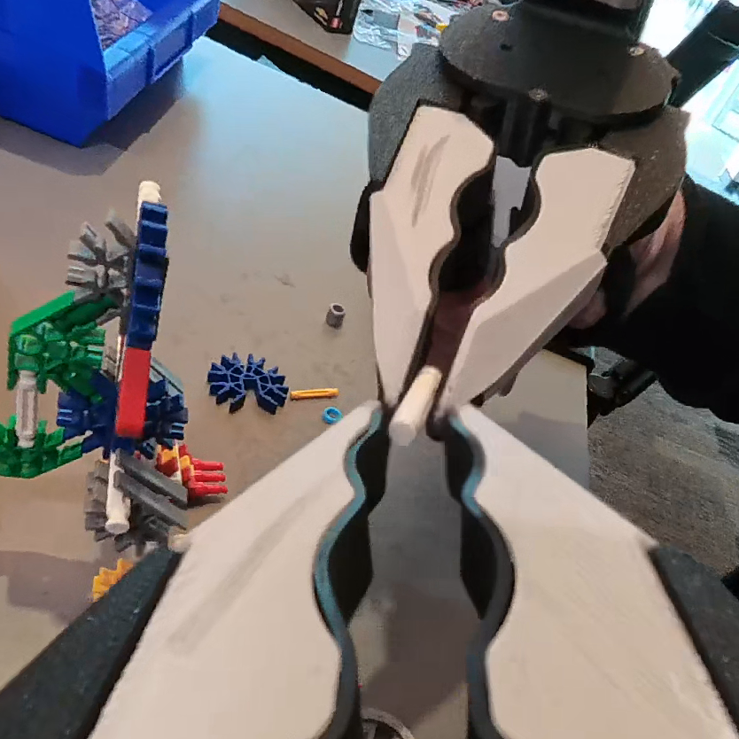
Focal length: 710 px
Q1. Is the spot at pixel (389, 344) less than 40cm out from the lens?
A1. yes

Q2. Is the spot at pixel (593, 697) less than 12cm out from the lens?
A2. yes

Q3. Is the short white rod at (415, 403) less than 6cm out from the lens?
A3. no

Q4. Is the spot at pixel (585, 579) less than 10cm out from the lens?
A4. yes

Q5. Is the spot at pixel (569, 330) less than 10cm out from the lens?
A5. no

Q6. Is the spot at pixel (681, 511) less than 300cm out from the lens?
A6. yes

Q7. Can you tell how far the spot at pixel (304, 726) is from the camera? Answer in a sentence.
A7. The spot at pixel (304, 726) appears at a camera distance of 6.7cm.

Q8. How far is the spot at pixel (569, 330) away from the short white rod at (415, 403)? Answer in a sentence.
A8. The Euclidean distance from the spot at pixel (569, 330) to the short white rod at (415, 403) measures 19.5cm.

